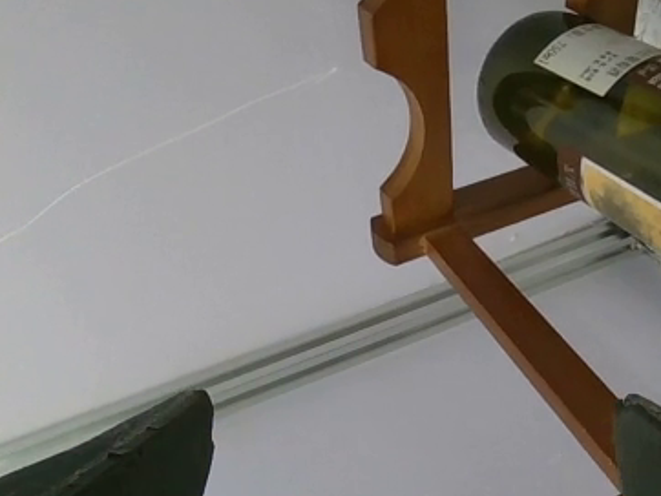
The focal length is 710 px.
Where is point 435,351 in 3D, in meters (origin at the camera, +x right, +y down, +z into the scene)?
(0.090, 0.088, 0.599)

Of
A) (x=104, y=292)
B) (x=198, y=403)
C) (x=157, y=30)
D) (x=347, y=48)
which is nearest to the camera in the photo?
(x=198, y=403)

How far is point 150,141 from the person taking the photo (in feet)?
1.524

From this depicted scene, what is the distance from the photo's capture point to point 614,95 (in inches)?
11.71

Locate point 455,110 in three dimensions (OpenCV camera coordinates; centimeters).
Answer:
(9.4, -10.3, 53.5)

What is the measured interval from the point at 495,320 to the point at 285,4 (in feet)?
0.782

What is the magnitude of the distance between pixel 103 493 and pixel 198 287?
44.5cm

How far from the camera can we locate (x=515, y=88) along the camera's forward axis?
343mm

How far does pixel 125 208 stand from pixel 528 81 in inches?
10.82

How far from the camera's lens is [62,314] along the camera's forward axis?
510 mm

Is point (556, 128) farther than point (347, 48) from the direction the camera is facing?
No

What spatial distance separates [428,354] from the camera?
59.7 cm

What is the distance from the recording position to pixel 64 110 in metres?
0.437

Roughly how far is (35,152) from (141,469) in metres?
0.373

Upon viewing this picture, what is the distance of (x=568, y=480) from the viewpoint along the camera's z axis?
487 millimetres

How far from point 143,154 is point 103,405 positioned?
21.5 cm

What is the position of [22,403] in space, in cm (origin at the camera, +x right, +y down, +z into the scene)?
(-22.3, 11.5, 54.0)

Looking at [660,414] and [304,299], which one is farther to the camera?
[304,299]

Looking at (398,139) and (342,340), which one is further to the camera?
(342,340)

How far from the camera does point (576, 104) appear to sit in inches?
12.25

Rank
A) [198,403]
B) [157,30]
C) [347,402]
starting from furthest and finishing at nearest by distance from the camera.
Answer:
[347,402] → [157,30] → [198,403]

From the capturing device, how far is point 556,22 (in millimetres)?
340

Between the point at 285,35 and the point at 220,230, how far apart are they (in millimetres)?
142
